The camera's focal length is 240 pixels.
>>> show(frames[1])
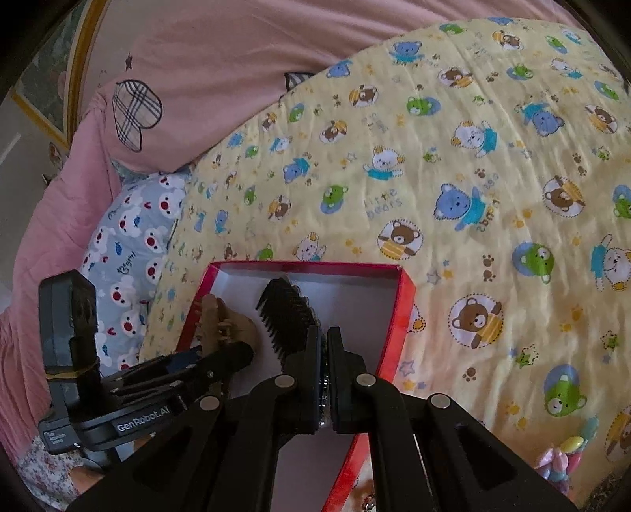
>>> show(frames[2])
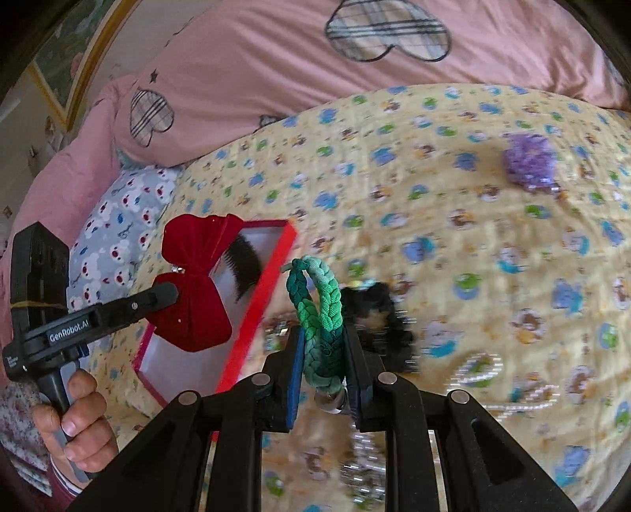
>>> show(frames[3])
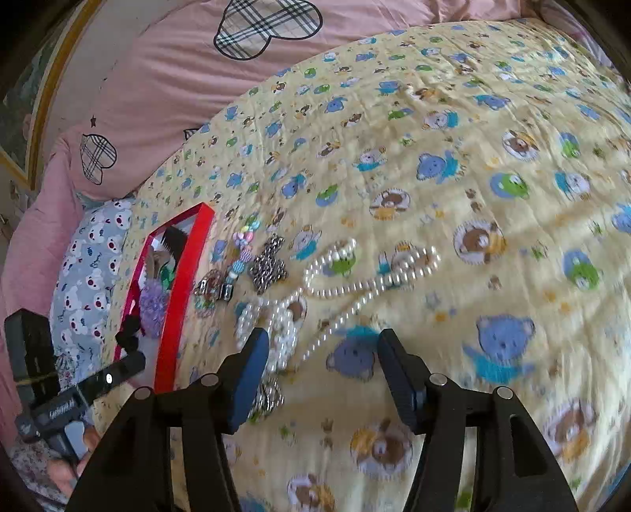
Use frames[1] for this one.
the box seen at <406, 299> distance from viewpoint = 11.3cm
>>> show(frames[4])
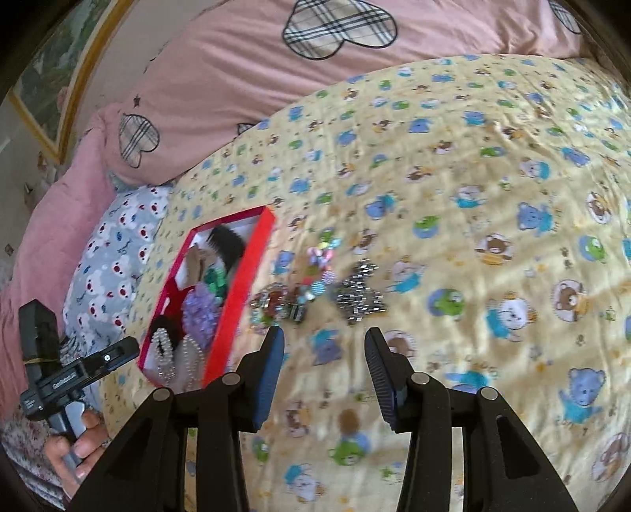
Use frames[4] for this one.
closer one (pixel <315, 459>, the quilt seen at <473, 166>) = pixel <315, 459>
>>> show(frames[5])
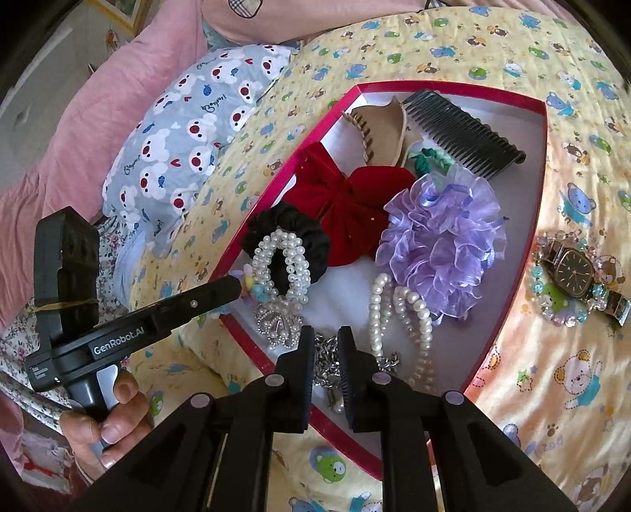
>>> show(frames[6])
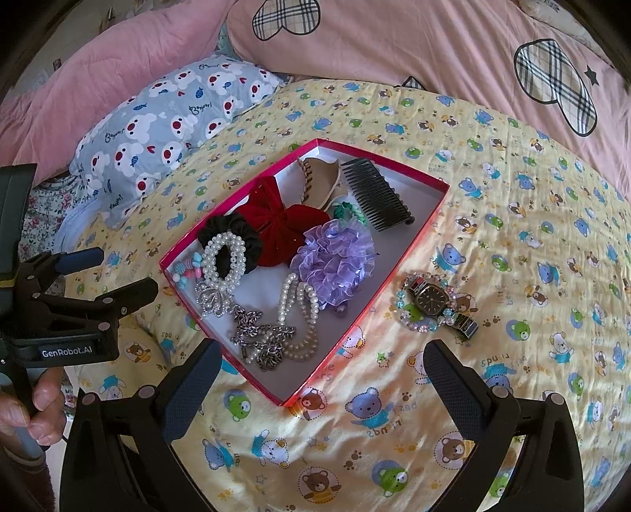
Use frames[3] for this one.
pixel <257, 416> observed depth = 13.7cm
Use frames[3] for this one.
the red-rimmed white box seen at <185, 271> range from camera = 28.9cm
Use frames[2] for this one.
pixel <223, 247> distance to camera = 20.2cm
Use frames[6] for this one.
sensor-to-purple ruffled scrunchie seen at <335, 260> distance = 20.2cm
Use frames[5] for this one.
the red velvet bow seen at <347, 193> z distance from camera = 17.4cm
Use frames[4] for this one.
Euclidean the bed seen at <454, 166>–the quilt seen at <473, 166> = 2.2cm
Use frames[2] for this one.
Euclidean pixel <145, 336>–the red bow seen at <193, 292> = 26.0cm
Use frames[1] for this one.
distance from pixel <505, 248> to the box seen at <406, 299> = 6.9cm
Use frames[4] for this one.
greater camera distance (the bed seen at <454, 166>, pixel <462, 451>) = the bed seen at <454, 166>
